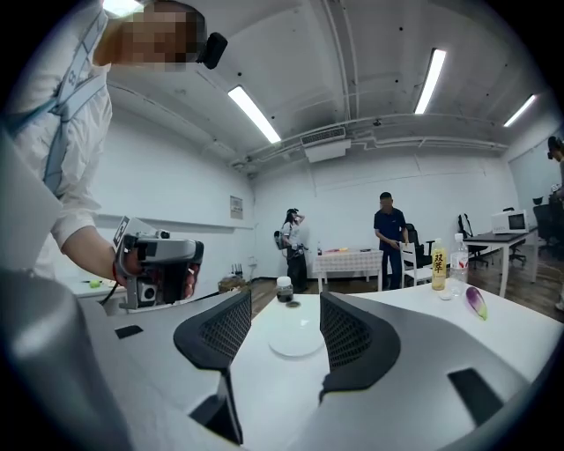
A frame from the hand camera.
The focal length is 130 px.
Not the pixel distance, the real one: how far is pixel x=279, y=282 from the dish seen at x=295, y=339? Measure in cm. It's about 27.1cm.
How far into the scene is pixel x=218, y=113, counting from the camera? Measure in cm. 171.4cm.
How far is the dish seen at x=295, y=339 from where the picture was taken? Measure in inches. I'd say 12.0in.
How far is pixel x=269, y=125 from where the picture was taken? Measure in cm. About 177.9cm from the camera.
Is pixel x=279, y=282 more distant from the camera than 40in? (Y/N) N
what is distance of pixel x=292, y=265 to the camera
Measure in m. Roughly 2.396m.
